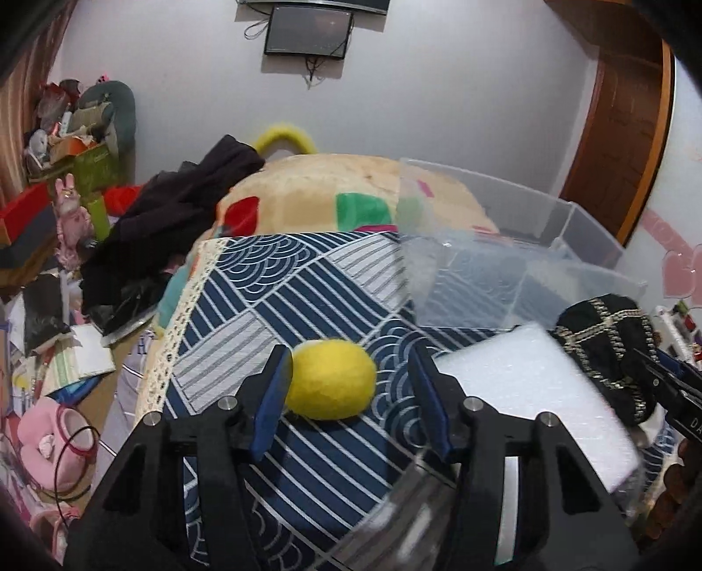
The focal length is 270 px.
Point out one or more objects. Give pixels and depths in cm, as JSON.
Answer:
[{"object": "blue patterned cloth", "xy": [306, 281], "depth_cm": 19.7}, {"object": "yellow felt ball", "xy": [331, 380], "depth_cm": 11.5}, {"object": "white foam block", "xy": [535, 395], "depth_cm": 9.7}]

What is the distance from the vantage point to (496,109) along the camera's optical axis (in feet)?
4.059

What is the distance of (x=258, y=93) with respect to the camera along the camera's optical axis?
1.045m

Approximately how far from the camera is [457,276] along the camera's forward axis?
0.144 m

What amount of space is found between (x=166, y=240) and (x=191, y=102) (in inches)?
42.04

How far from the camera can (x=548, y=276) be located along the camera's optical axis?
14.1cm

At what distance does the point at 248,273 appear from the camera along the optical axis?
19.8 centimetres

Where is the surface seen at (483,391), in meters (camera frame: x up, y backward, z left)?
(-0.050, -0.109, -0.062)

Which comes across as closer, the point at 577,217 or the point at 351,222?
the point at 577,217

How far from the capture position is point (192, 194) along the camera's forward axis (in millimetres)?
549

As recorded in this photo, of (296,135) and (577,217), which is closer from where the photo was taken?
(577,217)

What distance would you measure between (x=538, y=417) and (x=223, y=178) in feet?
2.338

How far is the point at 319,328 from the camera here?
0.172m

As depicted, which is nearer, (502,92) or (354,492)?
(354,492)

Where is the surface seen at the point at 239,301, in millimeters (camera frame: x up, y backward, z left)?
(-12, -181, 79)

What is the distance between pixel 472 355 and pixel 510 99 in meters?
1.857

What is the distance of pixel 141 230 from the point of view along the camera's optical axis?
439 millimetres

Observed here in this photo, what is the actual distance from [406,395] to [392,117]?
1.476 metres
